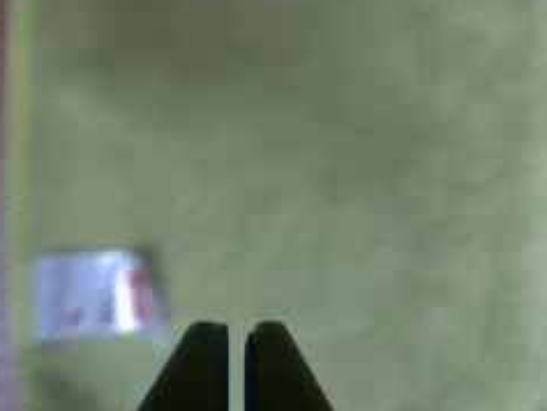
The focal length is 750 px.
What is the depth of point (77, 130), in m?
0.191
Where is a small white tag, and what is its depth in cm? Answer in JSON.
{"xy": [95, 301], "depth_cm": 19.8}
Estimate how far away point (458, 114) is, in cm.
21.0
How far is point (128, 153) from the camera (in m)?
0.194
